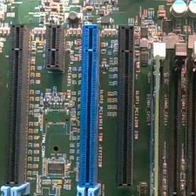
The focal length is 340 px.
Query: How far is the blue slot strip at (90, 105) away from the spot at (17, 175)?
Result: Approx. 5.6 cm.
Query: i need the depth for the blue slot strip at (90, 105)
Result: Approx. 19.3 cm.
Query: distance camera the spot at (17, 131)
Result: Approx. 19.9 cm.
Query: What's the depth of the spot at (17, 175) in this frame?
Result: Approx. 19.5 cm.
